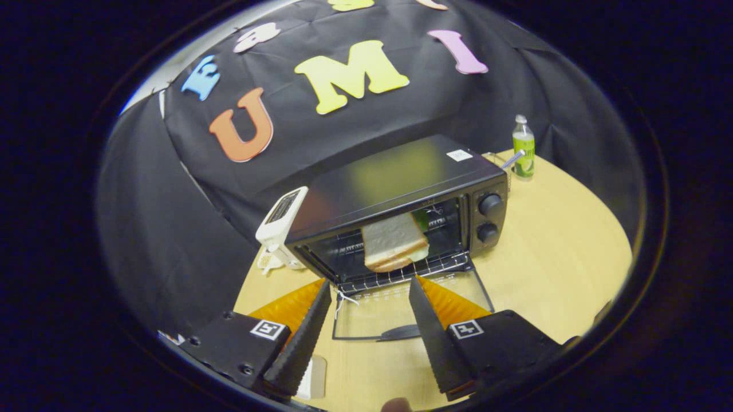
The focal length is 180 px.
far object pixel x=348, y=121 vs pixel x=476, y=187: pixel x=348, y=121
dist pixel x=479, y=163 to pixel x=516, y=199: 24.9 centimeters
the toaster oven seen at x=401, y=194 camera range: 23.3 centimeters
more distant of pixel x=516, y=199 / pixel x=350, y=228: pixel x=516, y=199
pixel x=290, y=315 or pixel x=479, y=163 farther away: pixel x=479, y=163
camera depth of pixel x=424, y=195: 21.3 centimeters
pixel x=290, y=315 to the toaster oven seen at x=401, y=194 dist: 19.6 centimeters
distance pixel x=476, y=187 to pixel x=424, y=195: 6.7 centimeters
